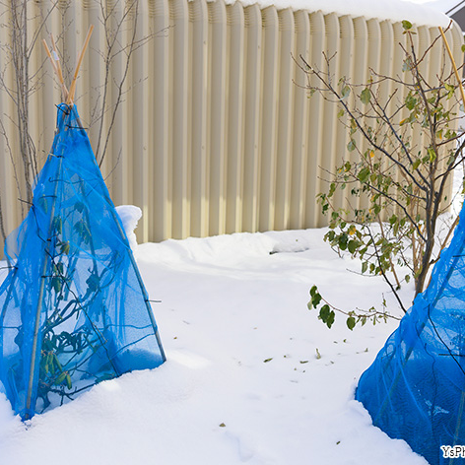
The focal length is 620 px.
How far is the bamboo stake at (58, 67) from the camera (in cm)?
250.8
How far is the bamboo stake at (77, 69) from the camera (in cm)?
252.7
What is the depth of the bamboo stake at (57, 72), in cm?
249.4
